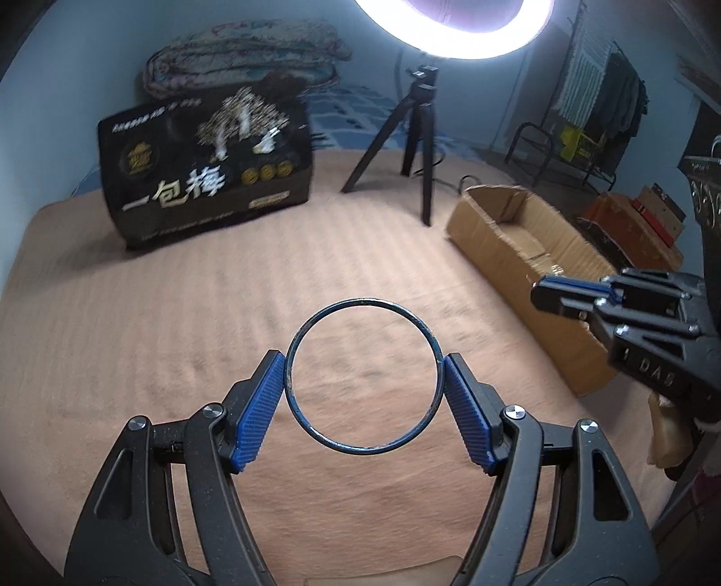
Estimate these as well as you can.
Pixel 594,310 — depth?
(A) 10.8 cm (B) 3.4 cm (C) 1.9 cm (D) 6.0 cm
A
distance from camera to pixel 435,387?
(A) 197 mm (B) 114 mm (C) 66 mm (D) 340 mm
A
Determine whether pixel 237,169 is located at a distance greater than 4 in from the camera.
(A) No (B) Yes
B
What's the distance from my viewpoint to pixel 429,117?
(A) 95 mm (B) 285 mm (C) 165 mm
B
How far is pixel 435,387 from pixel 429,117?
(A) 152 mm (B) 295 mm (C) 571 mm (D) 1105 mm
B
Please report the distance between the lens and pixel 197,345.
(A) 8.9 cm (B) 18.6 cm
B
